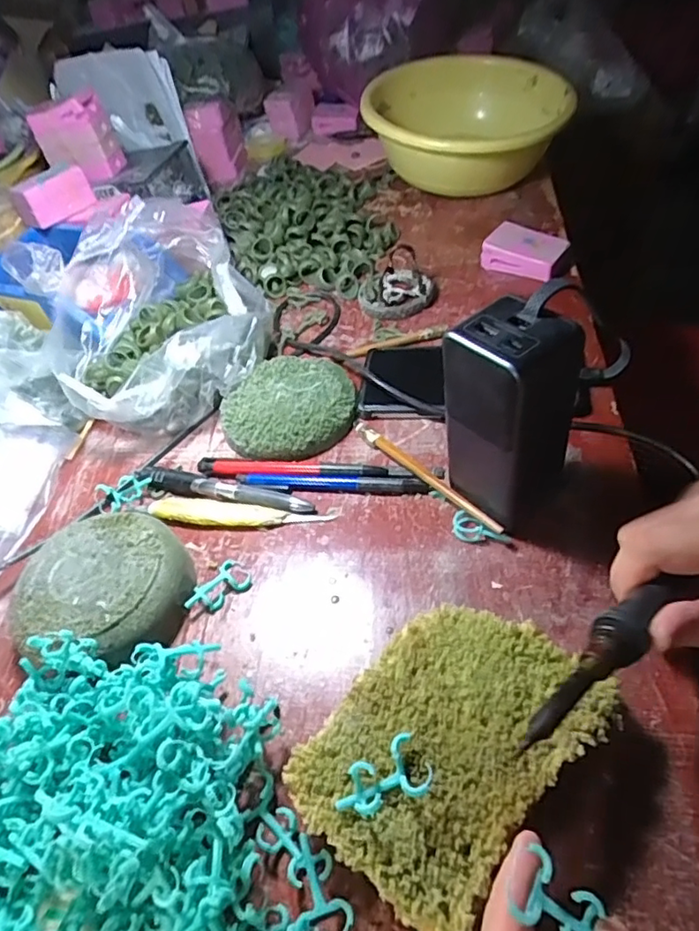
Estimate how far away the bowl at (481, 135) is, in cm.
68.2
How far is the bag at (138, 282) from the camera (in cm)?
49.4
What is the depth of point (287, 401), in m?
0.445
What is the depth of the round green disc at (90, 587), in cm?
35.7
